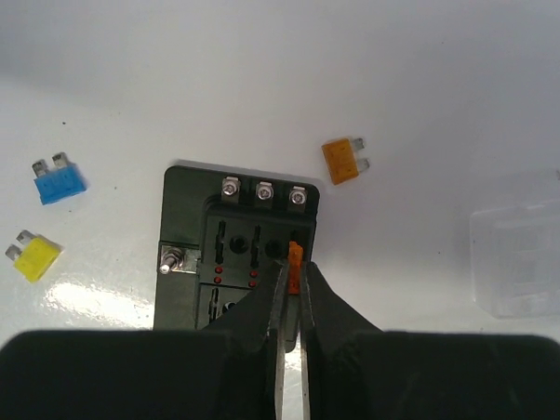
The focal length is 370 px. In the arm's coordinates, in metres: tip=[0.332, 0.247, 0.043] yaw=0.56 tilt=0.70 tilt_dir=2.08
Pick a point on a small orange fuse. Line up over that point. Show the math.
Small orange fuse: at (296, 251)
Going straight down, the gripper lands at: (286, 269)
Offset right in the image ≈ 0.005 m
Offset up in the image ≈ 0.008 m
Image right, in the arm's axes = (cos(yaw), sin(yaw)) = (cos(0.56), sin(0.56)) = (0.847, 0.531)
Image up, in the arm's axes = (-sin(yaw), cos(yaw)) = (-0.531, 0.847)
Move = offset right * image right + offset up * image up = 0.005 * (0.847, 0.531) + 0.008 * (-0.531, 0.847) = (0.000, 0.009) m
Goal = tip + move = (0.332, 0.247) + (0.000, 0.009) = (0.332, 0.256) m
Distance to move = sqrt(0.000^2 + 0.009^2) = 0.009 m
Already lined up (within 0.02 m)? 0.009 < 0.02, so yes
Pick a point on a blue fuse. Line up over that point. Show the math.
Blue fuse: at (59, 183)
Going straight down, the gripper lands at: (286, 269)
Offset right in the image ≈ -0.101 m
Offset up in the image ≈ 0.035 m
Image right, in the arm's axes = (cos(yaw), sin(yaw)) = (cos(0.56), sin(0.56)) = (0.847, 0.531)
Image up, in the arm's axes = (-sin(yaw), cos(yaw)) = (-0.531, 0.847)
Move = offset right * image right + offset up * image up = -0.101 * (0.847, 0.531) + 0.035 * (-0.531, 0.847) = (-0.104, -0.024) m
Goal = tip + move = (0.332, 0.247) + (-0.104, -0.024) = (0.228, 0.223) m
Distance to move = sqrt((-0.104)^2 + (-0.024)^2) = 0.107 m
Already lined up (within 0.02 m)? 0.107 >= 0.02, so no
